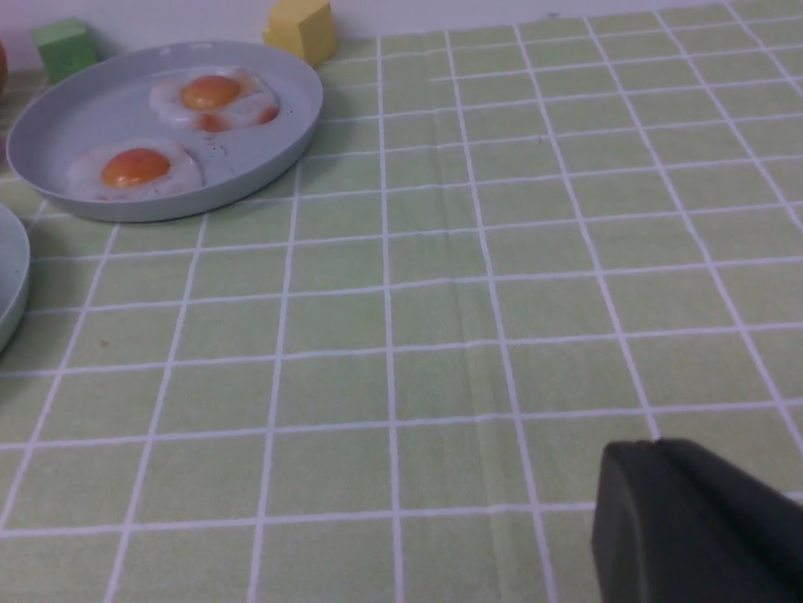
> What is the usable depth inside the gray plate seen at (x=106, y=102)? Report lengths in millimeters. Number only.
16
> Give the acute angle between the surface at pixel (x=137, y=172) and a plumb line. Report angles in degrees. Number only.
81
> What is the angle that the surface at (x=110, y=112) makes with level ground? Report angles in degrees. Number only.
3
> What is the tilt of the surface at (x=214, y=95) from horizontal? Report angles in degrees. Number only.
8
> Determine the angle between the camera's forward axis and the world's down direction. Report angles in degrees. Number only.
47
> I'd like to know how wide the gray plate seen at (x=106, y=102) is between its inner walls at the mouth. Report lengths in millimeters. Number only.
177
